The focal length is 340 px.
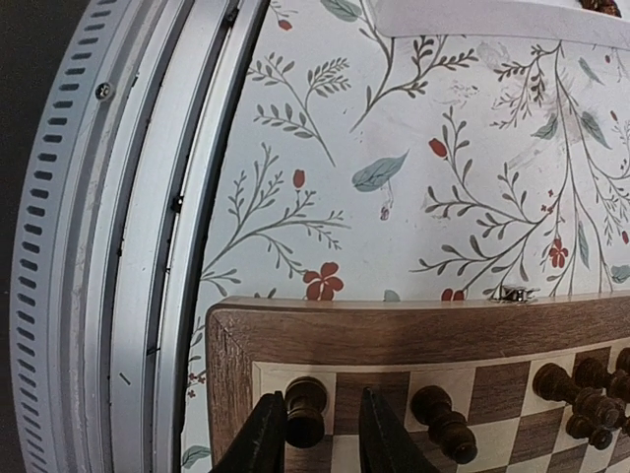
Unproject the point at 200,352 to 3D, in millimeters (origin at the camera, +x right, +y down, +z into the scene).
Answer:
(-57, 58, 150)

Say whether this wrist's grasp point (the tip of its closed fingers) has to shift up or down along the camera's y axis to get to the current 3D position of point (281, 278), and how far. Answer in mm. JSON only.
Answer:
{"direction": "up", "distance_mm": 32}

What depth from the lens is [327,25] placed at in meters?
0.16

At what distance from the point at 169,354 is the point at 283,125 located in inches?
4.96

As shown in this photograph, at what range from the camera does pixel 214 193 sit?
0.16 meters

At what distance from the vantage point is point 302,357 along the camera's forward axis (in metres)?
0.13

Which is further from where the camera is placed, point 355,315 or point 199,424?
point 199,424

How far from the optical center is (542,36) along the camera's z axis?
15.6 centimetres

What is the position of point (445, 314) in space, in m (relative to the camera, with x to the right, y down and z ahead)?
(0.052, 0.033, 0.127)

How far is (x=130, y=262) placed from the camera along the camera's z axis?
0.497 ft

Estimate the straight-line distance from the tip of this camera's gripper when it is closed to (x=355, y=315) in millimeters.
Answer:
42

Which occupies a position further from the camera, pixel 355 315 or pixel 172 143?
pixel 172 143

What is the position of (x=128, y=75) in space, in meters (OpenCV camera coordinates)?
(-0.106, -0.089, 0.154)

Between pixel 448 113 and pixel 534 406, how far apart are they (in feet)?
0.50

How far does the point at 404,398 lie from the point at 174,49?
0.21 m

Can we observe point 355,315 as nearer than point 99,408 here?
Yes

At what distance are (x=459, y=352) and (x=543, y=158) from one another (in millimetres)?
117

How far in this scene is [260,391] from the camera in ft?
0.41

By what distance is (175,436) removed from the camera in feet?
0.49

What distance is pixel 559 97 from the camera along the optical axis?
157mm

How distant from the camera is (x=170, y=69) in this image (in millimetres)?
155

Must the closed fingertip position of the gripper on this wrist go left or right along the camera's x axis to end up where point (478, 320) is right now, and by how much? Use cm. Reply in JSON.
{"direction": "right", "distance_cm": 6.7}

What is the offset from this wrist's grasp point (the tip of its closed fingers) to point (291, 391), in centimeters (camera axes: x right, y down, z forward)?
(-1.1, 0.8, 2.6)

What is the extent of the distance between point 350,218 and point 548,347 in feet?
0.38

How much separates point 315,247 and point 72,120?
0.16 metres
